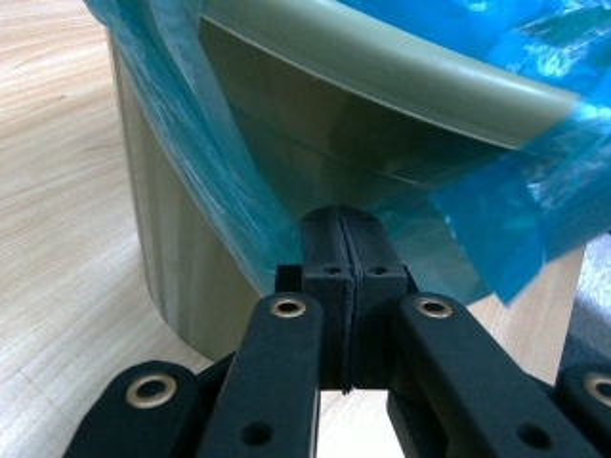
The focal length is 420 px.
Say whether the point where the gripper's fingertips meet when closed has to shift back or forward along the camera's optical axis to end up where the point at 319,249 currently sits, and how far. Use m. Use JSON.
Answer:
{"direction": "back", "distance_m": 0.024}

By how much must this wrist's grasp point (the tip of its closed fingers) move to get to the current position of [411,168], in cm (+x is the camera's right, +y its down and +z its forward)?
(2.2, -2.4, 0.1)

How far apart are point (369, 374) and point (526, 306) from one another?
0.931ft

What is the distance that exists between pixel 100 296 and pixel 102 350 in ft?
0.10

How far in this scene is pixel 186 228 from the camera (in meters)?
0.16

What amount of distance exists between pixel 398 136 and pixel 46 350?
19.9 centimetres

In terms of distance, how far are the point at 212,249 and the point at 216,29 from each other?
0.09 metres

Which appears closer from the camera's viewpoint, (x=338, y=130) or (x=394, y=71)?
(x=394, y=71)

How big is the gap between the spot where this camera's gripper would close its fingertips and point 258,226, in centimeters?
2.4

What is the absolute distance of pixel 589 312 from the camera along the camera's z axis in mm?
1243

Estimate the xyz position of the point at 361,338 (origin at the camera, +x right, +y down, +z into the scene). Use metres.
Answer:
(0.011, 0.022, 0.082)

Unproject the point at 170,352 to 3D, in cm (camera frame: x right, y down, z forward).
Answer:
(-7.2, 6.6, 22.0)

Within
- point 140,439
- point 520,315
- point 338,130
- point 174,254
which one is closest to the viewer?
point 140,439

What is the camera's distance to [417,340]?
0.219 ft

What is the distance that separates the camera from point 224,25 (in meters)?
0.09

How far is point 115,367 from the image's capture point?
207 millimetres

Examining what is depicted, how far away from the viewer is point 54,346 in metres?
0.20

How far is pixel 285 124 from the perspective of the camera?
0.368ft

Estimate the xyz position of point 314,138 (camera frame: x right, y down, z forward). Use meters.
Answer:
(0.002, -0.025, 0.113)

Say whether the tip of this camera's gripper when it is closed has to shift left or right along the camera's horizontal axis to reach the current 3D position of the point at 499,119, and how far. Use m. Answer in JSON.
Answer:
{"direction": "right", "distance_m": 0.031}

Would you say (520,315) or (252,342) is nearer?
(252,342)

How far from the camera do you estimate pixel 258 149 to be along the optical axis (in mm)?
121

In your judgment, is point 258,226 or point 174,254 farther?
point 174,254

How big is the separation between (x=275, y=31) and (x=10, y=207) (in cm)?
24.0

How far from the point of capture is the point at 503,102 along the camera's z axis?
8.2 cm

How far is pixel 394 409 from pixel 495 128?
5.9 cm

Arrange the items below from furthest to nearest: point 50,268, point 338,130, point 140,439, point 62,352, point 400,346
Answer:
point 50,268 > point 62,352 > point 338,130 > point 400,346 > point 140,439
